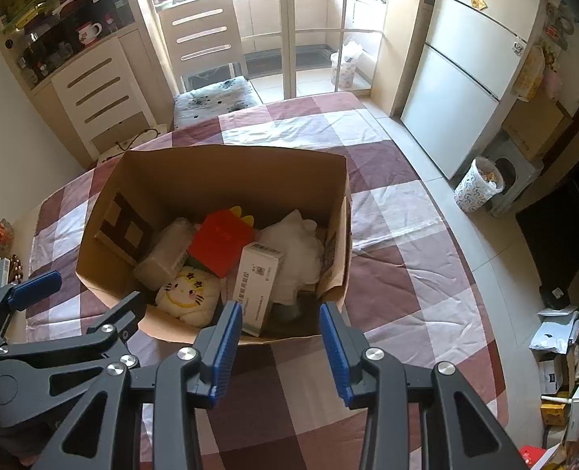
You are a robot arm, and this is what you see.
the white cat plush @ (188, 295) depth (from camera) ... 24.4 cm
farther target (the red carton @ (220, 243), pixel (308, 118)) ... pixel (308, 118)
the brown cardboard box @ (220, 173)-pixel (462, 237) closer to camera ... the brown cardboard box @ (220, 173)
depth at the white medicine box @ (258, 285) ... 22.8 cm
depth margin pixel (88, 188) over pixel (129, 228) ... 16.9 cm
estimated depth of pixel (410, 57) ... 108.1 cm
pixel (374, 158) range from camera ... 41.5 cm
